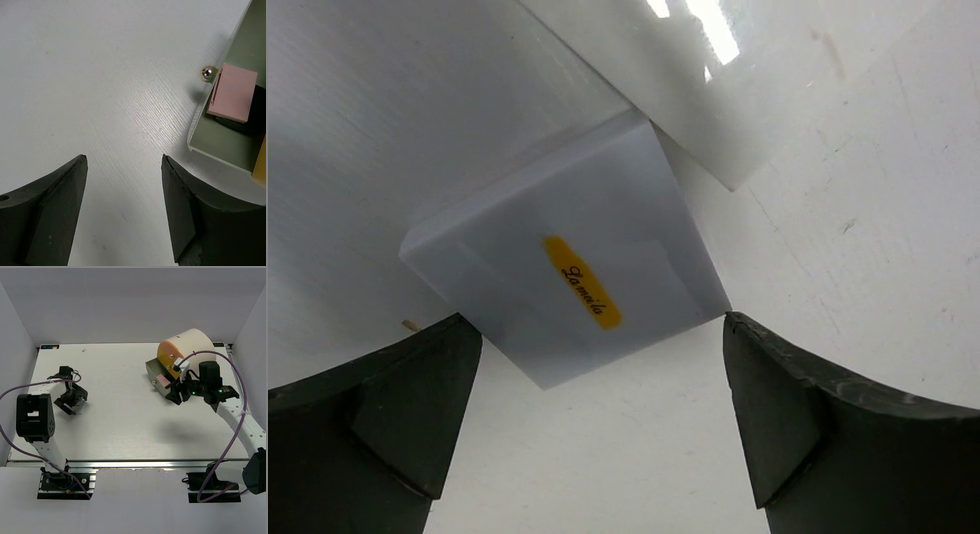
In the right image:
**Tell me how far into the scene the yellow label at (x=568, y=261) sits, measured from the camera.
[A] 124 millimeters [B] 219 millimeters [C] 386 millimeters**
[A] 124 millimeters

